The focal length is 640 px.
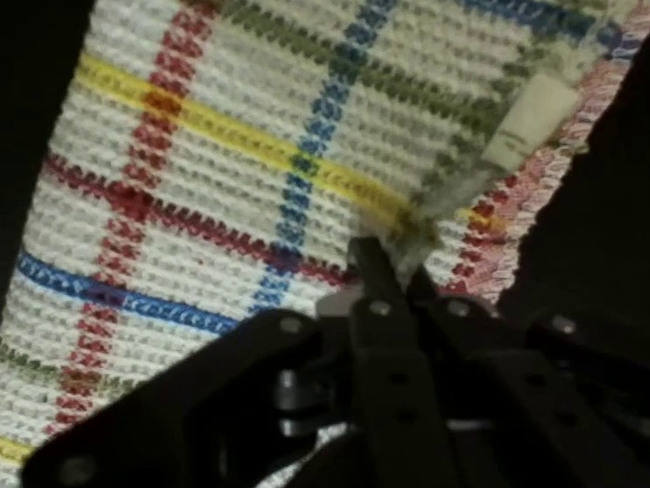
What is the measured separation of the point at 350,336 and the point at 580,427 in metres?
0.044

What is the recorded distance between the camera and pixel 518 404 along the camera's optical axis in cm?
9.6

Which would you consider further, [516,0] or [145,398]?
[516,0]

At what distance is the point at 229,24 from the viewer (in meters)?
0.160

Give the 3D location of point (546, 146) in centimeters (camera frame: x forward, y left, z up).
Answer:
(18.9, -6.3, 2.8)

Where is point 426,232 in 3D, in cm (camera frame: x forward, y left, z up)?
(19.2, -2.9, 0.4)

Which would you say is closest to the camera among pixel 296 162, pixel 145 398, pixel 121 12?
pixel 145 398

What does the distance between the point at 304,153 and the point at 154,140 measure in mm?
41

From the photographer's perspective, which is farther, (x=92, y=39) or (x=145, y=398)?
(x=92, y=39)

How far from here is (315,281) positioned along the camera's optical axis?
18.9 cm

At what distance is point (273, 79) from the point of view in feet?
0.550

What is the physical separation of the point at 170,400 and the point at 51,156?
0.097 m

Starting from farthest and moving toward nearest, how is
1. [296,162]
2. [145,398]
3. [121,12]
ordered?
[296,162] → [121,12] → [145,398]

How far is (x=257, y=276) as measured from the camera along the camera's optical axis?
0.185 m

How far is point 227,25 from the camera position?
16.0 centimetres

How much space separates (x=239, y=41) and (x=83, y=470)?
11.4 centimetres

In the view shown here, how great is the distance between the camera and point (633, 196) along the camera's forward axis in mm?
195

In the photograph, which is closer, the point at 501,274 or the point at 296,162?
the point at 296,162

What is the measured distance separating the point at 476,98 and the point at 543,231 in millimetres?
46

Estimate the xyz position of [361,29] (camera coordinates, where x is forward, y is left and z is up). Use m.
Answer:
(0.169, -0.009, 0.056)

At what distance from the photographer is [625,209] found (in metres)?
0.196

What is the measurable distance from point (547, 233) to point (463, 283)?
0.029m

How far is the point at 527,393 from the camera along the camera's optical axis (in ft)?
0.322
